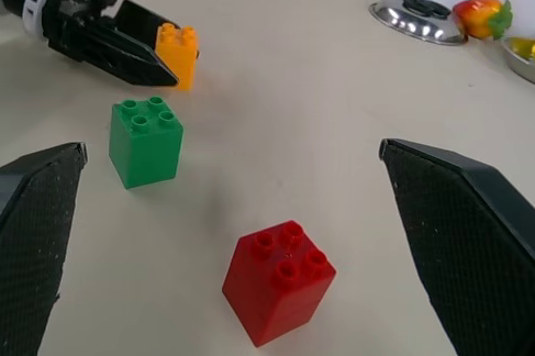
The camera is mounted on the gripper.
Of the two, the green cube located at x=146, y=142 and the red cube located at x=279, y=280, which is closest to the camera? red cube
the green cube located at x=146, y=142, width
Give it in cm. Digits only. 4.4
